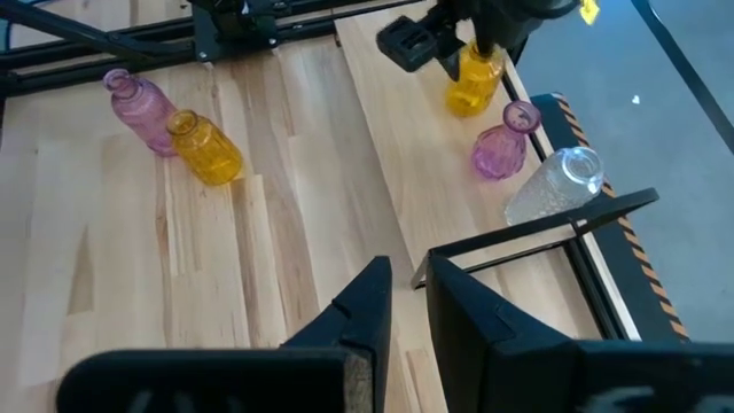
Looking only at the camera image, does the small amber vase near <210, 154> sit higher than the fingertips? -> yes
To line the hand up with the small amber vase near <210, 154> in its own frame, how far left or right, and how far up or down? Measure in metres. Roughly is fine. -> 0.21 m to the left, 0.04 m down
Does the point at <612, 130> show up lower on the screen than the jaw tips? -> no
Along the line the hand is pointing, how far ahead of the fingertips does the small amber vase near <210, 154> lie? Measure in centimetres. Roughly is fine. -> 35 cm
